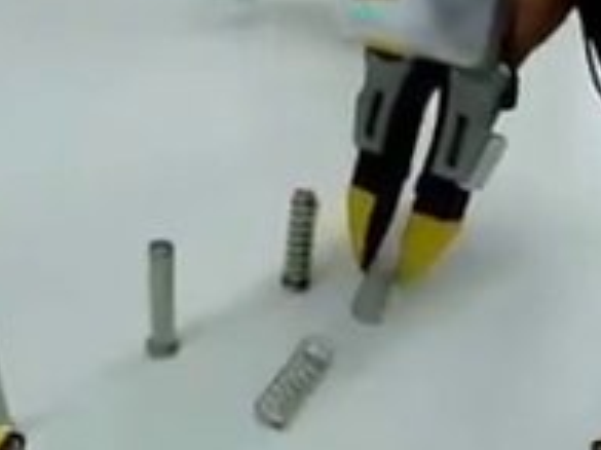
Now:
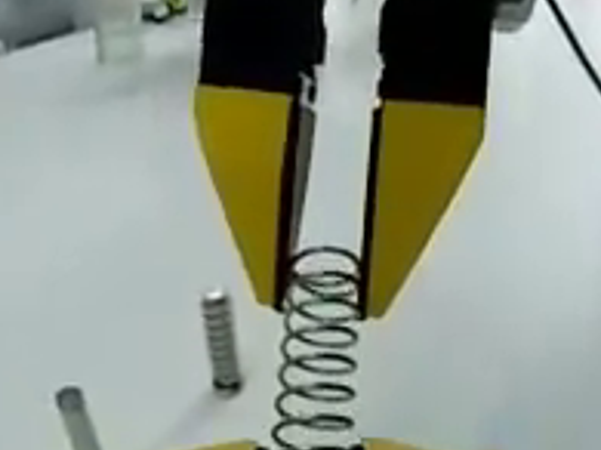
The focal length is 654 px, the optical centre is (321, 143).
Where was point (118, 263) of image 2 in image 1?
[211, 166]
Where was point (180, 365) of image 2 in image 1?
[255, 259]
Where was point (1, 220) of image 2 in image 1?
[105, 110]
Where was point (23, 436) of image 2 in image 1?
[99, 286]
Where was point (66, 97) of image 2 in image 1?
[179, 18]
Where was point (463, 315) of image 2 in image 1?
[516, 274]
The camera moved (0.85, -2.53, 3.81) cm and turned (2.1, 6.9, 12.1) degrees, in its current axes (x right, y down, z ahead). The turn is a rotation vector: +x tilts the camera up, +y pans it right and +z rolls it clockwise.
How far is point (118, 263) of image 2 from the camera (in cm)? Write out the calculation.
In image 1: (211, 166)
Lens distortion: too large to triangulate
Estimated depth ≈ 43.2 cm
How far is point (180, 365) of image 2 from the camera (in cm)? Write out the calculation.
In image 1: (255, 259)
Lens distortion: too large to triangulate
Estimated depth ≈ 32.9 cm
